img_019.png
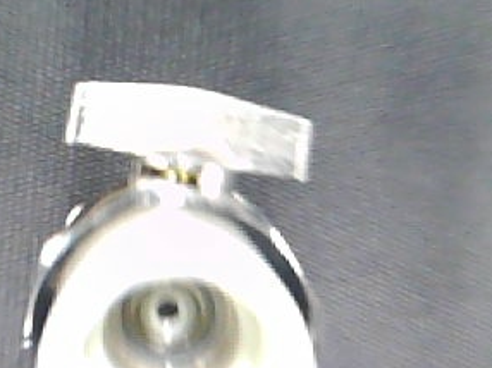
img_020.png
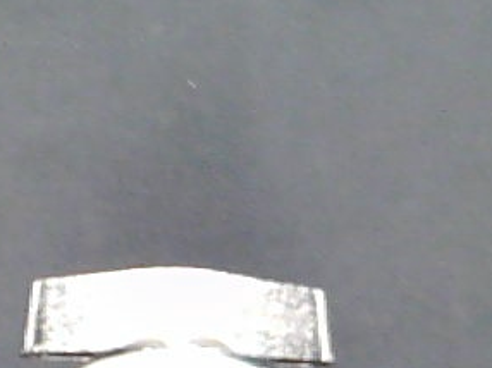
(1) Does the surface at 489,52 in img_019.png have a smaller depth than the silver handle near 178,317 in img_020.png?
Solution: No
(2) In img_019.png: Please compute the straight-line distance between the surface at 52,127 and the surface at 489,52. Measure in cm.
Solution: 11.3 cm
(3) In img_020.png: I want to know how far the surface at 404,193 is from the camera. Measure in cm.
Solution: 55.8 cm
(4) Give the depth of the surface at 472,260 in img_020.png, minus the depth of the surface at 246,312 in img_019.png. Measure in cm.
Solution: 37.5 cm
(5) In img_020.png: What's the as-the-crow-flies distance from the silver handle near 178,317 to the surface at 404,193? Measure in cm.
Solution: 44.3 cm
